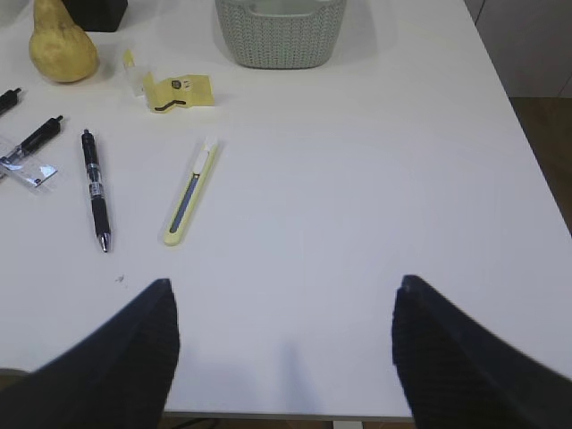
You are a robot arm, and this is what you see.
The range from the camera to the surface at x=122, y=186 is 0.41 meters.
Along the optical axis, the surface at x=159, y=142 is offset behind the surface at x=438, y=357 by 0.36 meters.
Between the surface at x=327, y=21 and the surface at x=177, y=195, the one that lies farther from the camera is the surface at x=327, y=21.
The camera depth at the surface at x=77, y=402 is 0.07 meters.
